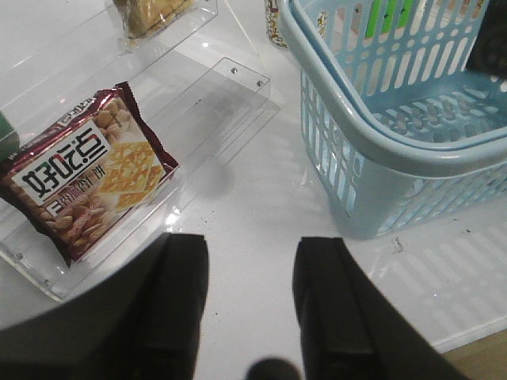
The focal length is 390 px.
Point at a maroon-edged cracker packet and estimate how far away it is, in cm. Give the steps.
Position in the image: (99, 162)
Endpoints: (28, 218), (149, 128)
Span in pixels = √((149 - 28)² + (218 - 128)²) = 151 px
True span ≈ 13.6 cm
Depth = focal length · true span / span in pixels = 390 · 13.6 / 151 = 35.1 cm
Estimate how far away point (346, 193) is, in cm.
37.5
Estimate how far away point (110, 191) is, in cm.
38.0
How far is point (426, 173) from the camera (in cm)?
24.5
